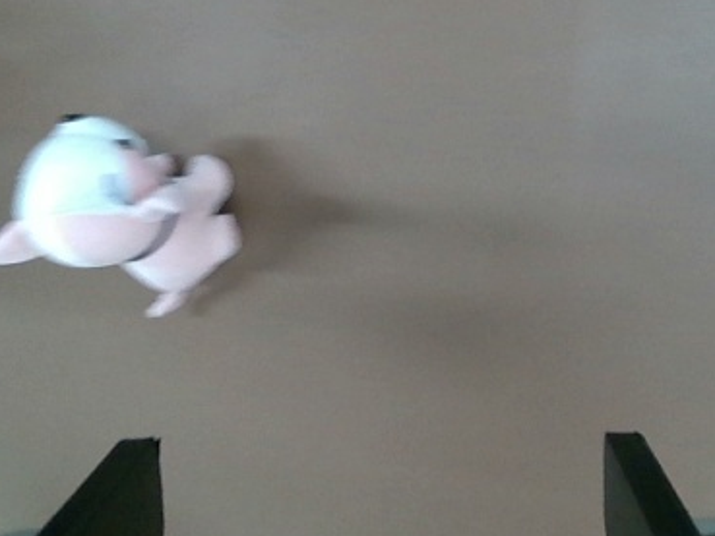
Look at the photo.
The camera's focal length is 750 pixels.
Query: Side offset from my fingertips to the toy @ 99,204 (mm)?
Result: left by 220 mm
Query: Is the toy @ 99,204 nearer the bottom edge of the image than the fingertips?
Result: no
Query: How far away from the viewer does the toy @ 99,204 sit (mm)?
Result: about 524 mm
